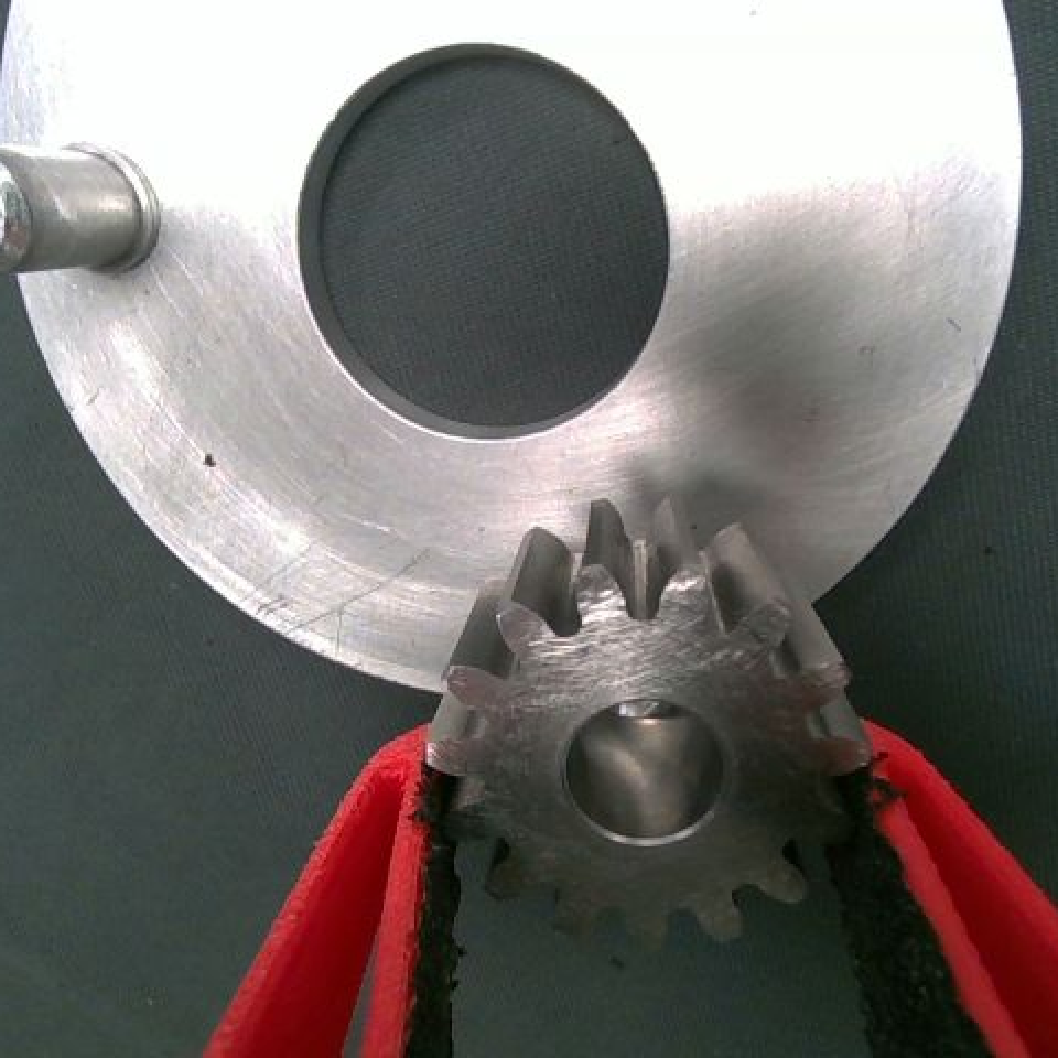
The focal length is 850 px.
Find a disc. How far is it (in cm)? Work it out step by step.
Pixel: (840, 267)
Endpoints: (40, 346), (990, 346)
Size in pixels = 990 − 40 = 950 px
Actual size ≈ 13.2 cm
Distance from the camera = focal length × actual size / size in pixels = 850 × 13.2 / 950 = 11.8 cm
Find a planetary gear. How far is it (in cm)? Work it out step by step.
Pixel: (646, 739)
Endpoints: (581, 929), (723, 530)
Size in pixels = √((723 − 581)² + (929 − 530)²) = 424 px
Actual size ≈ 4.5 cm
Distance from the camera = focal length × actual size / size in pixels = 850 × 4.5 / 424 = 9.0 cm
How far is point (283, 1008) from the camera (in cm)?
6.5
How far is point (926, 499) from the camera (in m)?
0.124
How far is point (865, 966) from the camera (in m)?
0.077
